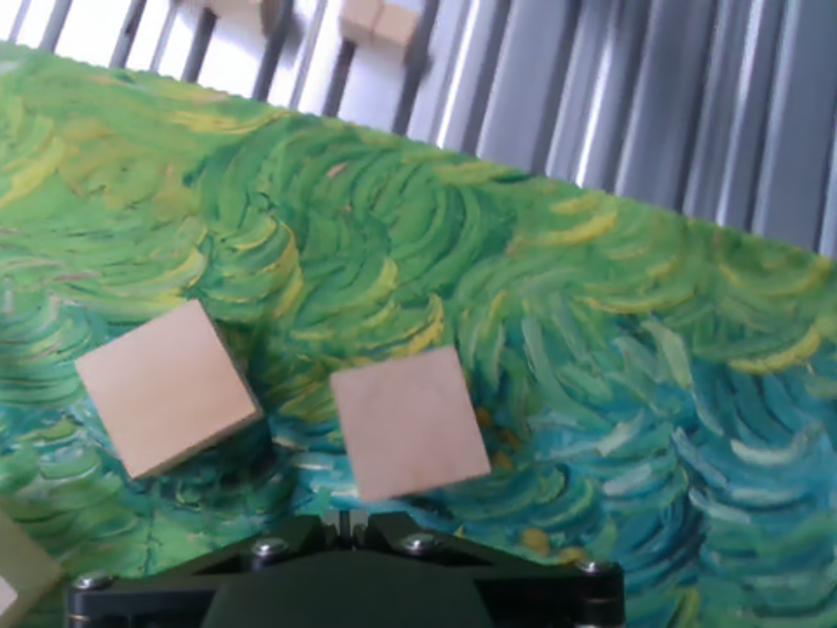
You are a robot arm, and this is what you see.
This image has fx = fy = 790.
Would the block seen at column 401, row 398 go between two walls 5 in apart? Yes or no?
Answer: Yes.
